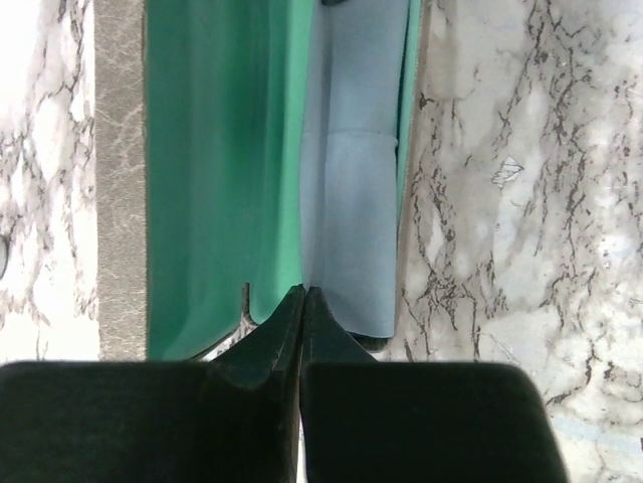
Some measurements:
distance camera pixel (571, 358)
5.9 inches
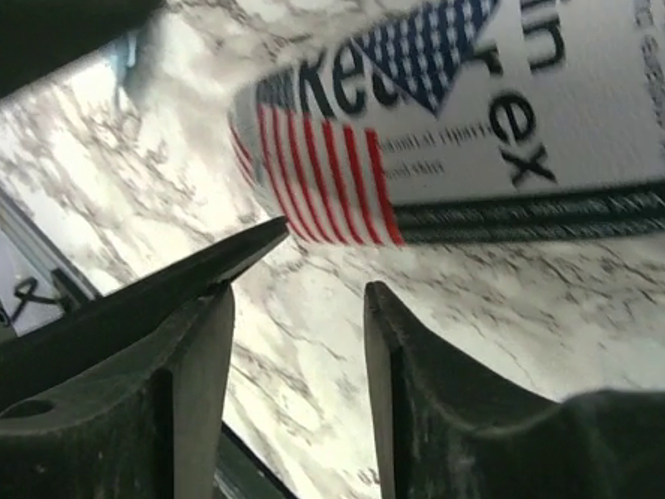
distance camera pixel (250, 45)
9.0 inches
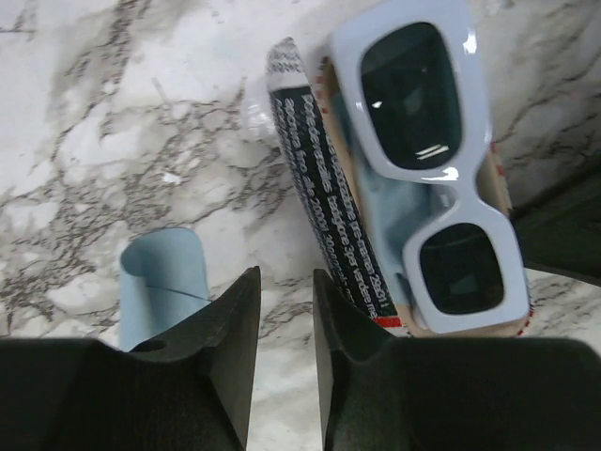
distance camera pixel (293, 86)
4.5 inches
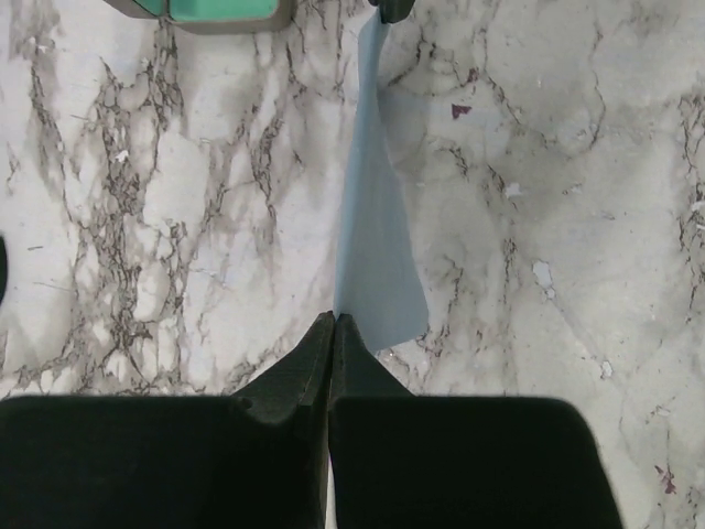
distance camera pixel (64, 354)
11.2 inches
